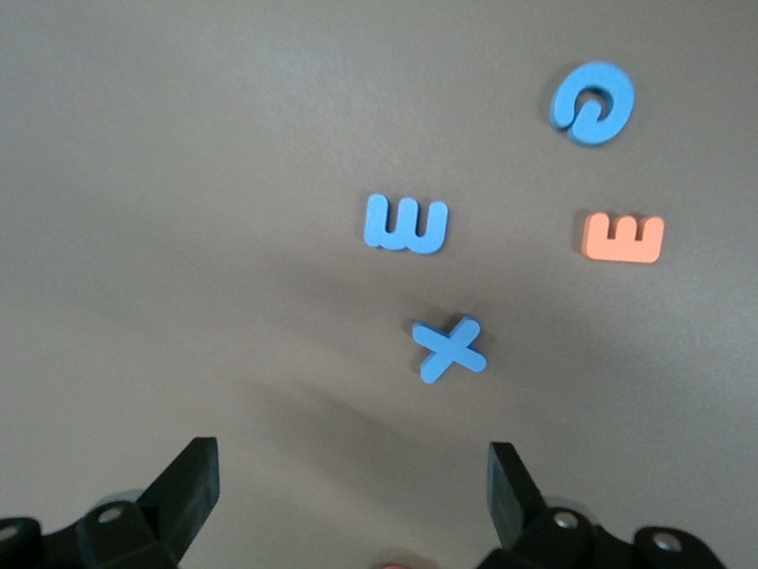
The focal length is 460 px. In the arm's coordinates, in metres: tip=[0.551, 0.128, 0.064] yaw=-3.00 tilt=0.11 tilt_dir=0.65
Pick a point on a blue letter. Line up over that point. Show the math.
Blue letter: at (404, 237)
Where the gripper would land: (375, 393)
Gap right in the picture ~ 0.017 m
Gap up in the picture ~ 0.078 m
Picture right, in the arm's axes = (cos(yaw), sin(yaw)) = (cos(-3.00), sin(-3.00)) = (-0.990, -0.141)
Picture up, in the arm's axes = (-sin(yaw), cos(yaw)) = (0.141, -0.990)
Move = gap right * picture right + gap up * picture up = 0.017 * (-0.990, -0.141) + 0.078 * (0.141, -0.990) = (-0.006, -0.080) m
New position = tip + move = (0.551, 0.128) + (-0.006, -0.080) = (0.545, 0.048) m
Length of the move = sqrt((-0.006)**2 + (-0.080)**2) = 0.080 m
Lined up to begin with (within 0.02 m)? 0.080 >= 0.02, so no
